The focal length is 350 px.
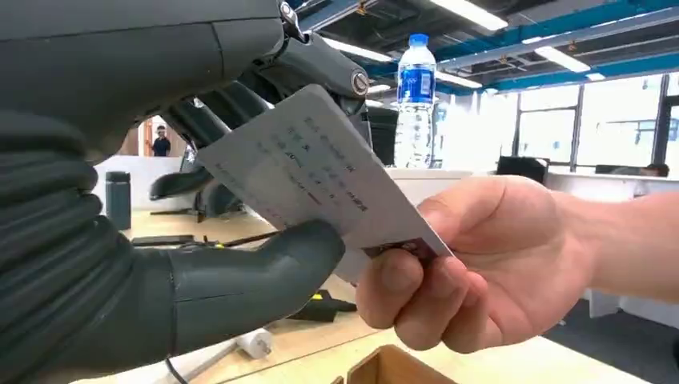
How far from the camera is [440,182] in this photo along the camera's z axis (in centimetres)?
54.9

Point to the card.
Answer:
(320,171)

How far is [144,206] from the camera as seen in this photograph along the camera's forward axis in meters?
1.392

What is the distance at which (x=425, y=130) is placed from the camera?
55.0 centimetres

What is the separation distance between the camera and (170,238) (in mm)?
972
